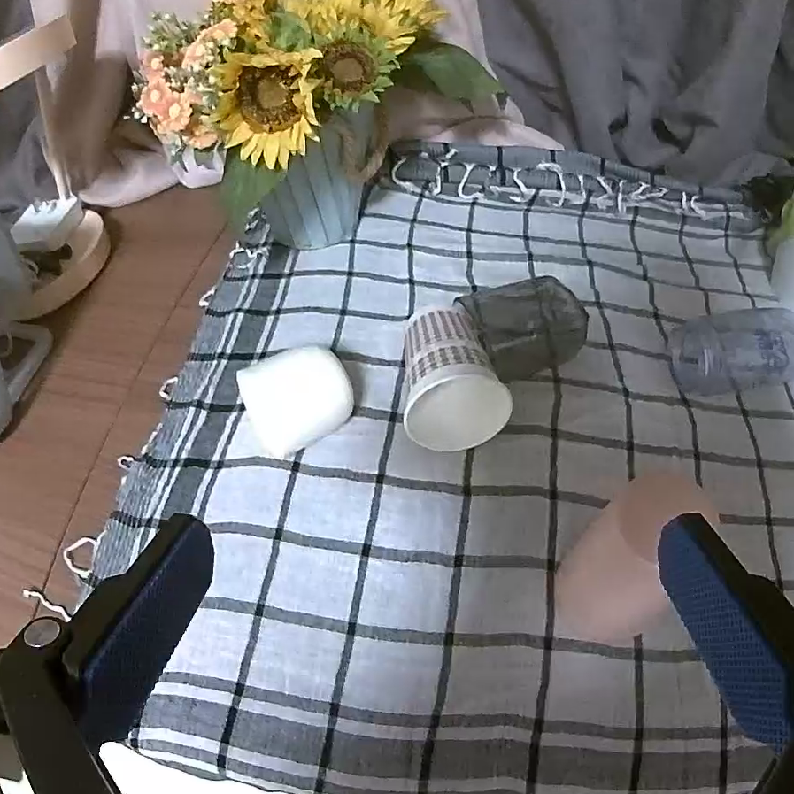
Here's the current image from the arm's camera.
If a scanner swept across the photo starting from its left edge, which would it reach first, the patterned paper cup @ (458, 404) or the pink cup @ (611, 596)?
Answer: the patterned paper cup
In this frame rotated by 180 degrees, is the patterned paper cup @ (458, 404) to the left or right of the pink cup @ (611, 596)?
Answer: right
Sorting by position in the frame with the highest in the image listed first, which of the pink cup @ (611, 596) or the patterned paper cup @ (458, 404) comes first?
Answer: the patterned paper cup
